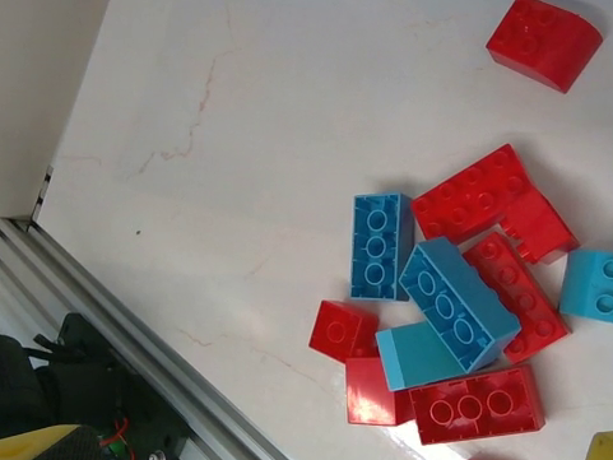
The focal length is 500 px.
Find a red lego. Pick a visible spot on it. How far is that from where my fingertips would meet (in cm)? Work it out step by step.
Where the fingertips would meet: at (341, 451), depth ~ 9.4 cm
Red lego: at (544, 42), depth ~ 25.8 cm
Forward = object depth - fingertip depth = 25.8 - 9.4 = 16.4 cm
Right of the fingertips ~ 10.8 cm
Down from the fingertips ~ -15.3 cm
Total distance = sqrt(forward**2 + right**2 + down**2) = sqrt(16.4**2 + 10.8**2 + (-15.3)**2) = 24.9 cm
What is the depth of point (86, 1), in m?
0.57
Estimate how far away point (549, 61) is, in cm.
25.7
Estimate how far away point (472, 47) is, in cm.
29.8
